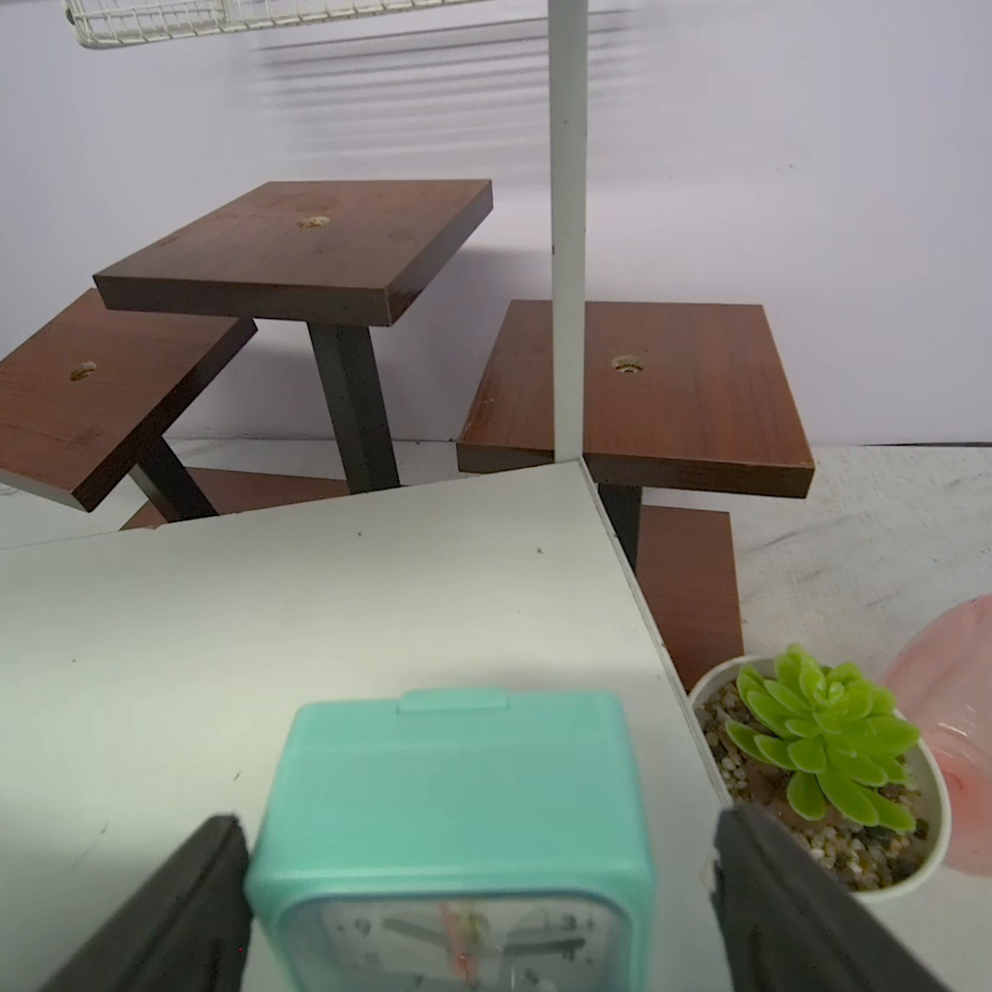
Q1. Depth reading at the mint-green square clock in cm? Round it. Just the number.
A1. 9

